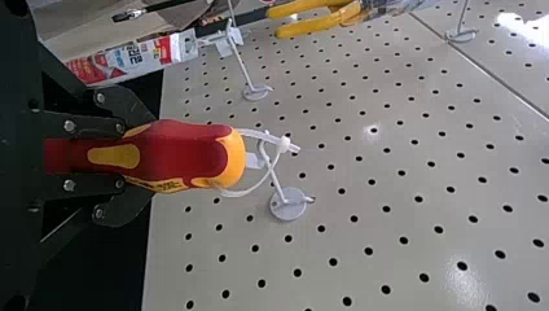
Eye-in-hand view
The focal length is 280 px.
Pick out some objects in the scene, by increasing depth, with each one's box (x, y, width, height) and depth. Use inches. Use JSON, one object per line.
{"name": "metal pegboard hook", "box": [258, 140, 57, 82], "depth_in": 10.3}
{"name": "red and white package", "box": [65, 29, 133, 57], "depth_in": 11.7}
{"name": "metal pegboard hook", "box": [225, 18, 48, 83], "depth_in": 15.1}
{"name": "metal pegboard hook", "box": [445, 0, 34, 43], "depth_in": 15.2}

